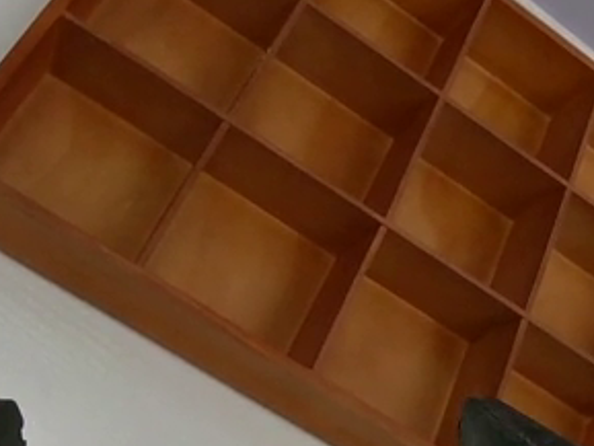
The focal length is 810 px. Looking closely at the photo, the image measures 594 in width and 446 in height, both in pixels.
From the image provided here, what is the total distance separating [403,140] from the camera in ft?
1.37

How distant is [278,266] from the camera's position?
0.38 metres

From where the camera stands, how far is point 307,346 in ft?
1.14

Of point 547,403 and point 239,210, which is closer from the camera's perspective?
point 239,210

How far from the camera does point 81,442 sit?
0.32 meters

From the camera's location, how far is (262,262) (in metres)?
0.38

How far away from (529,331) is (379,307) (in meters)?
0.07

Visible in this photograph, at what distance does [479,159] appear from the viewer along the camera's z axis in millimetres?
425

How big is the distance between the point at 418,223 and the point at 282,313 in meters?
0.10

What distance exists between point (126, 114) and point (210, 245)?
0.232 feet

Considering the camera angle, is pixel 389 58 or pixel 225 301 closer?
pixel 225 301

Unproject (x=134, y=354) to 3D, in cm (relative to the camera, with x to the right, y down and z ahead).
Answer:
(-7.0, 5.7, 34.1)

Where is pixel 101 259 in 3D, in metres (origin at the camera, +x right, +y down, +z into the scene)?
(-0.075, 0.015, 0.308)

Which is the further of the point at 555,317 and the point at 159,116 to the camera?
the point at 555,317

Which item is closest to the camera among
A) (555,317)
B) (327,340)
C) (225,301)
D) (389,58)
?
(327,340)

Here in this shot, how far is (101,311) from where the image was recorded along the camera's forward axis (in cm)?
34.2

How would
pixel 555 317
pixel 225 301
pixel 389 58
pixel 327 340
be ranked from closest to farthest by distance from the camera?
pixel 327 340 < pixel 225 301 < pixel 389 58 < pixel 555 317

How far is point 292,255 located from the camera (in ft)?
1.25

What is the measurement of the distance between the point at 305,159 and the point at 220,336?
12.2 centimetres

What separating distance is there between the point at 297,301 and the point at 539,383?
5.37 inches

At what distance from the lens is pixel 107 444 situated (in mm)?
322

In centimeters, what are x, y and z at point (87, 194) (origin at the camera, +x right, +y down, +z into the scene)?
(-9.2, -1.2, 35.4)

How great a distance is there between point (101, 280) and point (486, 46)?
0.874 ft
